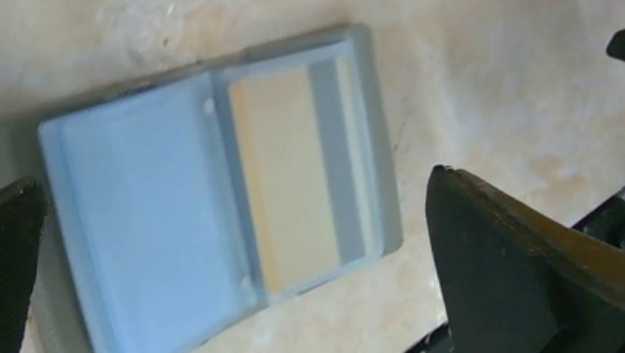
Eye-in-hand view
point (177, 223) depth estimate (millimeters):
235
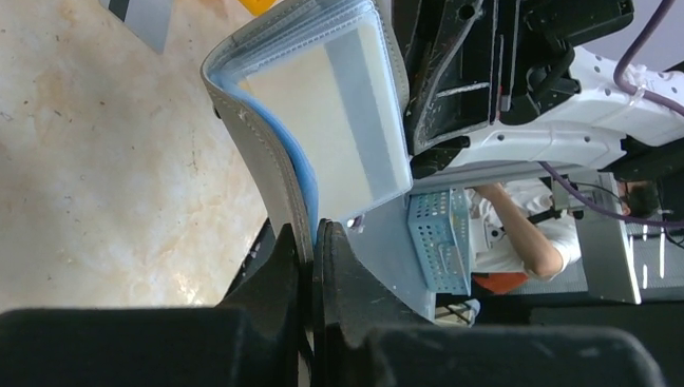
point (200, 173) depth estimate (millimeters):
321
